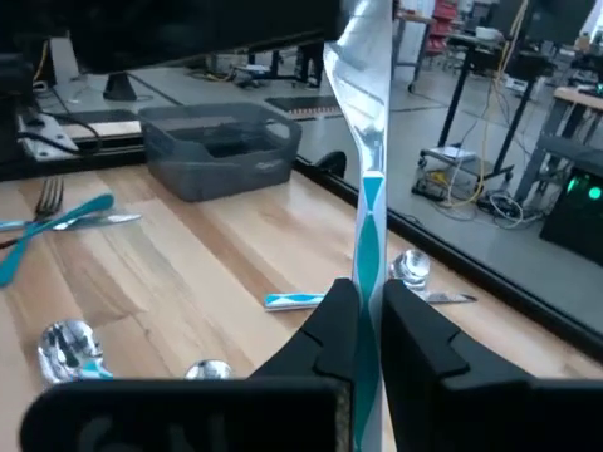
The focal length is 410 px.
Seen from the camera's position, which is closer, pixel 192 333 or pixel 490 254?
pixel 192 333

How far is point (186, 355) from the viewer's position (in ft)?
1.04

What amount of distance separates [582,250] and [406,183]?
3.877 ft

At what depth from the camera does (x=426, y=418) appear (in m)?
0.07

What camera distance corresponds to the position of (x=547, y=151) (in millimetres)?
2527

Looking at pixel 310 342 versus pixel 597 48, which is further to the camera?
pixel 597 48

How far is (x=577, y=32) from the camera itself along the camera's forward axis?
242.0 cm

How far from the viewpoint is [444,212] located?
255.2 cm

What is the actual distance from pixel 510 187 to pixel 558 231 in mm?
652

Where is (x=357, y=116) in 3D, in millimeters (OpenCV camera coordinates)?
(15, -29, 107)

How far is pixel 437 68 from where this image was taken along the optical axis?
5.33 metres

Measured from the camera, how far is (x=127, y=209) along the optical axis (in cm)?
49.3

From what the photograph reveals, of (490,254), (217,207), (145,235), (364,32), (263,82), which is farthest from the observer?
(263,82)

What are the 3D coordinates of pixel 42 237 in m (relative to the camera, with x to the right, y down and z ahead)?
(-0.257, 0.012, 0.421)

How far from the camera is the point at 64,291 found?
361 millimetres

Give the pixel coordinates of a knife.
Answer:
[362, 151]

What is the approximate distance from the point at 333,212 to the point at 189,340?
11.19 inches

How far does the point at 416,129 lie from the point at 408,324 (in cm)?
427.9
